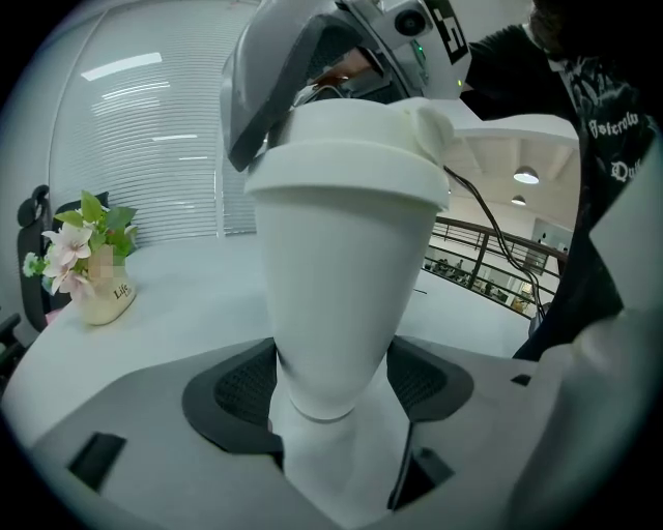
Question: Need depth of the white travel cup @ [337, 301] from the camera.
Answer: 0.048 metres.

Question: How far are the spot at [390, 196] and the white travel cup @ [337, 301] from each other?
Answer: 0.033 metres.

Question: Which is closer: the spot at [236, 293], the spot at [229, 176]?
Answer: The spot at [236, 293].

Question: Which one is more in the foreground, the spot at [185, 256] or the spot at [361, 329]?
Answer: The spot at [361, 329].

